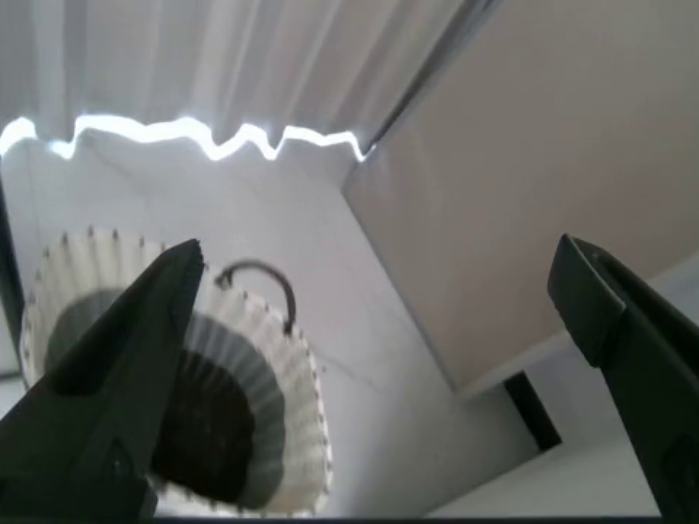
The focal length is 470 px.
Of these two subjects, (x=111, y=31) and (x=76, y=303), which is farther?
(x=111, y=31)

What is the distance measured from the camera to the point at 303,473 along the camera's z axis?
71.2 centimetres

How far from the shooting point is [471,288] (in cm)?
132.5

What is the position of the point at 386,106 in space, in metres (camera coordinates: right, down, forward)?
(0.128, -0.531, 1.598)

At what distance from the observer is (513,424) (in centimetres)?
145.9

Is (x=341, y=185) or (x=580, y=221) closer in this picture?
(x=580, y=221)

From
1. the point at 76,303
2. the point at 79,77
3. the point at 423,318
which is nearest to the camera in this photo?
the point at 76,303

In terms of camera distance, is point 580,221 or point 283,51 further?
point 283,51

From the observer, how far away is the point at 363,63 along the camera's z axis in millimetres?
1559

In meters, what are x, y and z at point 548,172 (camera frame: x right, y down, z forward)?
(0.476, -0.215, 1.120)

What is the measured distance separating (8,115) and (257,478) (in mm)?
1114

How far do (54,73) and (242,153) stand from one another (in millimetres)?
572

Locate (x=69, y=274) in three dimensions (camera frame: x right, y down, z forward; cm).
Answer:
(-44.6, 1.9, 73.4)

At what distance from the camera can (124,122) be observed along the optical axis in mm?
1395

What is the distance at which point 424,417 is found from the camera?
1.34m

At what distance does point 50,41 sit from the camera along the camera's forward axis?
1.08m

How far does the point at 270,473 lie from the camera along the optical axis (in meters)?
0.80

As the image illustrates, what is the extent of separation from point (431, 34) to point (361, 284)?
2.827 ft

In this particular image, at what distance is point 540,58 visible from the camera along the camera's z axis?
110.7 cm

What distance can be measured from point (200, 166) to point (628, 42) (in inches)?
45.87

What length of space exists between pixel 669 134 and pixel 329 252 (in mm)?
934

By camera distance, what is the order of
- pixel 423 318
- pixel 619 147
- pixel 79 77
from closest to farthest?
pixel 619 147, pixel 79 77, pixel 423 318

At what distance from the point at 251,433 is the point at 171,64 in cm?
100.8
